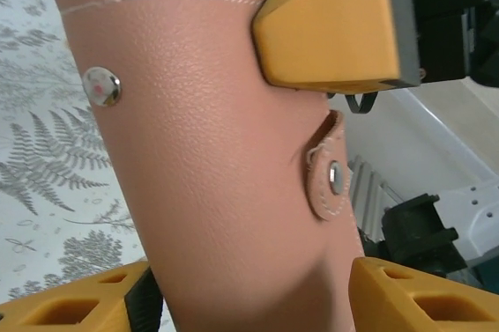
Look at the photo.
(1) Printed on a clear overhead transparency and flipped over, which side of the leather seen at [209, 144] would the metal stud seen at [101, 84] show up on, left or right? Answer in JSON.
Solution: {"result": "right"}
(2) If the left and right halves of the photo were swapped, would the metal stud end up in the right half? Answer in JSON.
Solution: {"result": "yes"}
(3) If the picture loses rows of pixels from its top, does the metal stud outlast the leather? Answer in JSON.
Solution: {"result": "no"}
